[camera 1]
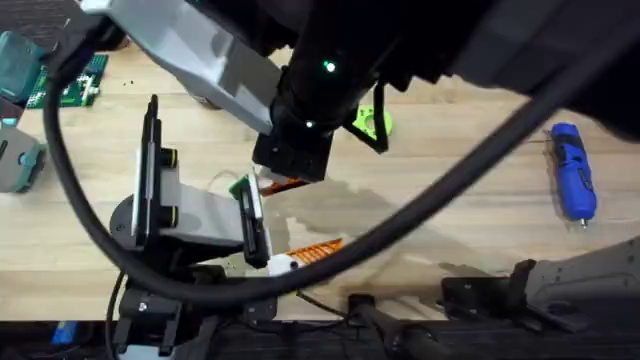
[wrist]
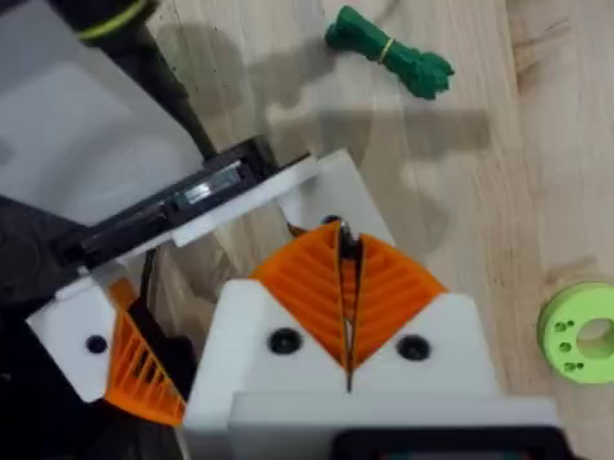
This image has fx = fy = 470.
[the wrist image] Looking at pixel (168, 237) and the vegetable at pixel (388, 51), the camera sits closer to pixel (168, 237).
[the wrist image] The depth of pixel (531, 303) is 15.6 in.
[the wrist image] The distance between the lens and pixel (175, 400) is 9.9 in.
